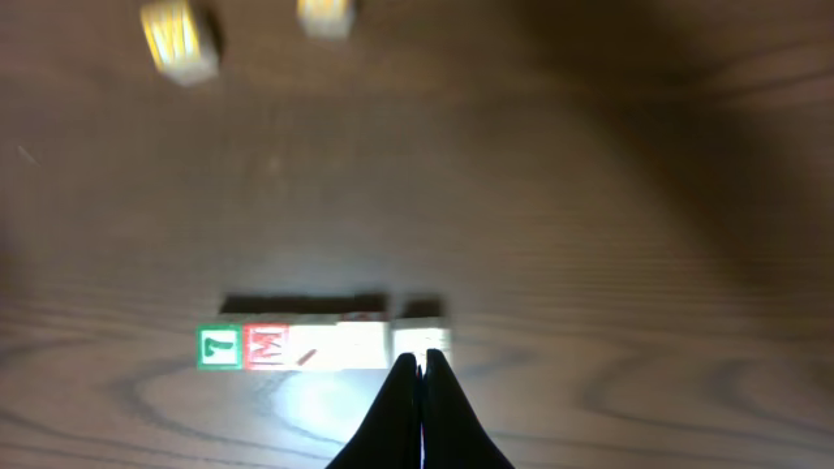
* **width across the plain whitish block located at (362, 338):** 3.3cm
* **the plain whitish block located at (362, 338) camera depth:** 27.1cm
